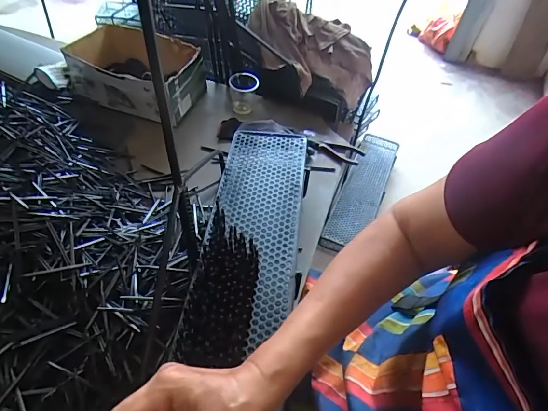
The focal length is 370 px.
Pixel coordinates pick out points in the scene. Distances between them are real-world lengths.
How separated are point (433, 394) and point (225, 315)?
9.03 inches

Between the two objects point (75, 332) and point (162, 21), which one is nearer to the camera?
point (75, 332)

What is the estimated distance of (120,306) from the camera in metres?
0.512

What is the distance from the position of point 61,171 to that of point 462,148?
206.8cm

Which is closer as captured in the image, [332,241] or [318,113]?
[318,113]

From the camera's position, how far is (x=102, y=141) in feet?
2.619

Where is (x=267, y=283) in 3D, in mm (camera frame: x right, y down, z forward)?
(-9, 109, 518)

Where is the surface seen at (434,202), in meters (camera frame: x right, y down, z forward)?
(0.150, -0.002, 0.356)

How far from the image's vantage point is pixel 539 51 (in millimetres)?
1950

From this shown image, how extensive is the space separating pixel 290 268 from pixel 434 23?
2.178 meters

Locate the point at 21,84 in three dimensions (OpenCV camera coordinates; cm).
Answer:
(-59.1, -28.4, 84.1)

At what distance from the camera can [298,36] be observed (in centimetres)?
88.0

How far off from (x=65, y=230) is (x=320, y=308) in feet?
1.341

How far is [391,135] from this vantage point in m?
2.203

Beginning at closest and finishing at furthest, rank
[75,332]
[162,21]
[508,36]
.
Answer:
[75,332], [162,21], [508,36]

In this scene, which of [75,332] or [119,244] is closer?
[75,332]

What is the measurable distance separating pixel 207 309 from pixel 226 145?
0.460 m

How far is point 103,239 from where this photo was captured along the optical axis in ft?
1.850

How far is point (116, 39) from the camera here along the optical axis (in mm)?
936

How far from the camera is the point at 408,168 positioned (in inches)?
82.34

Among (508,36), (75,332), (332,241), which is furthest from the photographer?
(508,36)

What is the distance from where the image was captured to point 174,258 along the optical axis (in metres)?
0.582

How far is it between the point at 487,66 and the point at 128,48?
208.5 centimetres
